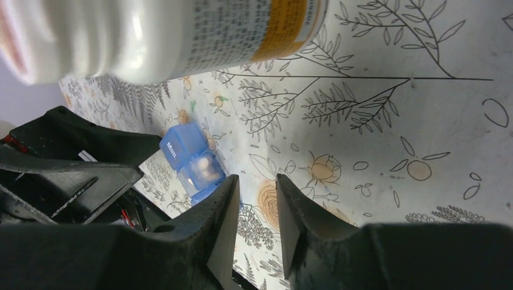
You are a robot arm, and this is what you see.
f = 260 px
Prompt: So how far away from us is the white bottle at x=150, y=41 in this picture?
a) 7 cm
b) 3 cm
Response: a

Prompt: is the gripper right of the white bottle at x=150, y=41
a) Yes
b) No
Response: a

